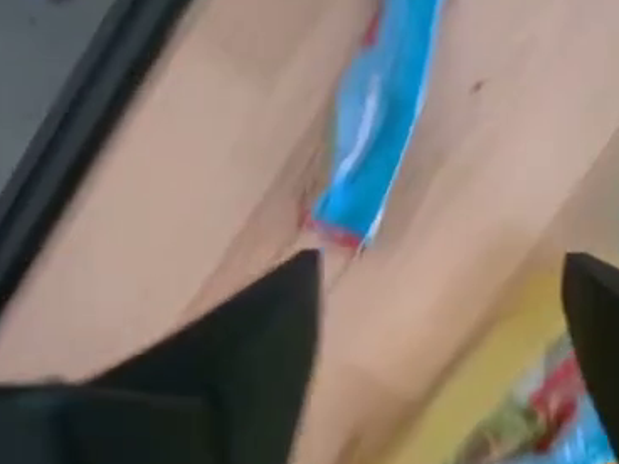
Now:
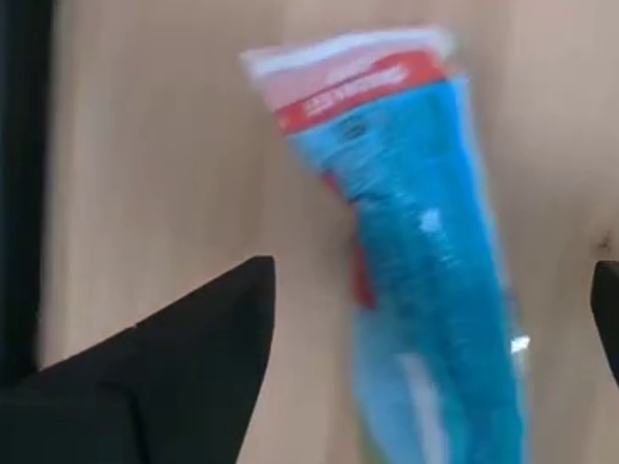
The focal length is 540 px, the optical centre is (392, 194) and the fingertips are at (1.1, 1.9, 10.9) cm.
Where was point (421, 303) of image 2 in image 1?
[397, 54]
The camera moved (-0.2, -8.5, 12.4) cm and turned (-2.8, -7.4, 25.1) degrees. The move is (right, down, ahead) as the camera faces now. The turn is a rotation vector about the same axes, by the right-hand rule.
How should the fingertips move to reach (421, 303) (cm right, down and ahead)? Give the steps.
In image 1: (397, 54)
Lens distortion: small
Corrected for the turn = (397, 54) rotated by (2.8, 7.4, -25.1) degrees = (399, 22)
Shift in y = 22 - 303 = -281 px
Pixels from centre = 22 - 194 = -172 px
Depth = (focal length * move down - pixels from centre * move ahead) / shift = (540 * (-8.5) - (-172) * 12.4) / (-281) = (-4590 - (-2132.8)) / (-281) = -2457.2 / (-281) = 8.7 cm
Right of the camera = (x - centre x) * depth / focal length = (421 - 392) * 8.7 / 540 = 0.5 cm
Down from the camera = (y - centre y) * depth / focal length = (303 - 194) * 8.7 / 540 = 1.8 cm
Offset = (right, down, depth) - fingertips = (0.5, 1.8, 8.7) - (1.1, 1.9, 10.9) = (-0.6, -0.1, -2.2) cm
Would the fingertips close on that exact spot? yes
